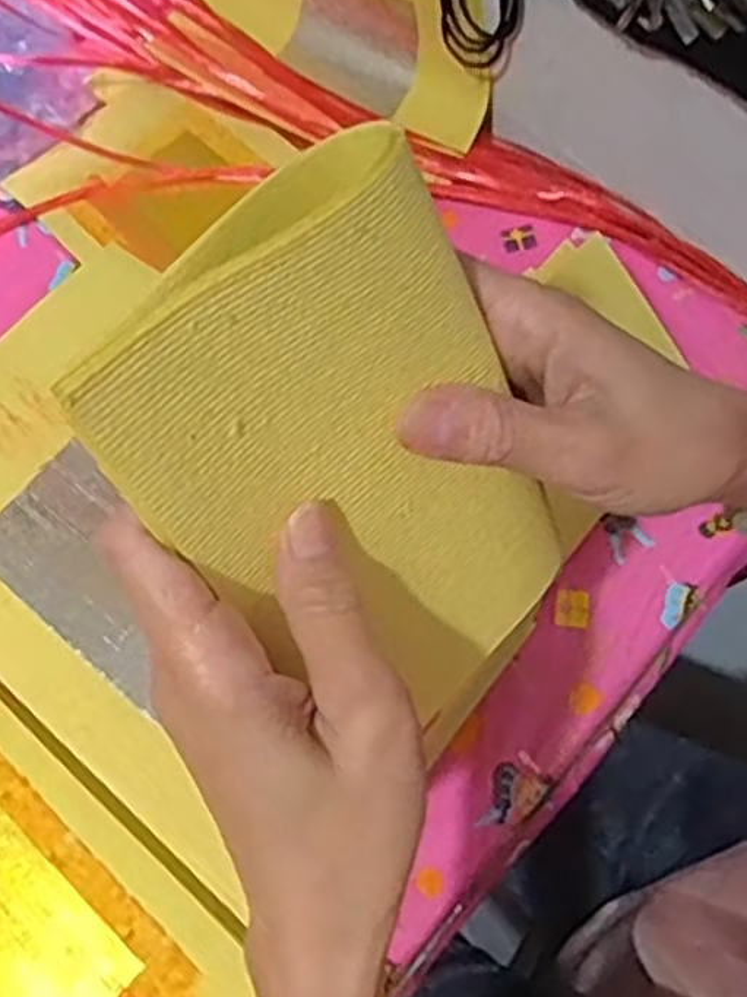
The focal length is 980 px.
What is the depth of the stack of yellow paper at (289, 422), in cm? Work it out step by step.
Opposite edges: (185, 253), (527, 618)
Physical size ~ 14.3 cm
Size in the image = sqrt((527 - 185)**2 + (618 - 253)**2) = 500 px
Depth = focal length * physical size / size in the image = 980 * 14.3 / 500 = 28.0 cm
